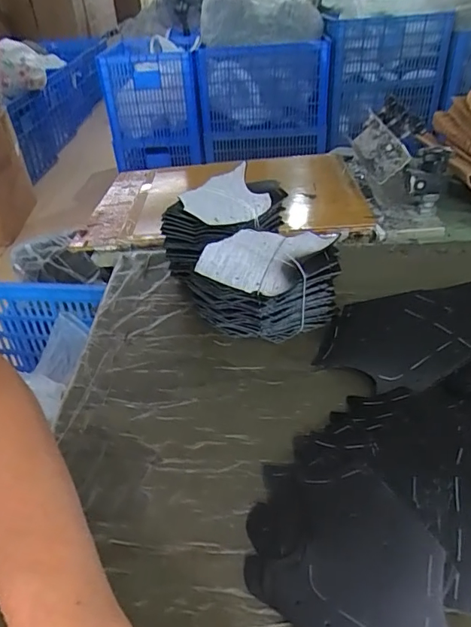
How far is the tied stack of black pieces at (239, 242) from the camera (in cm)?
56.6
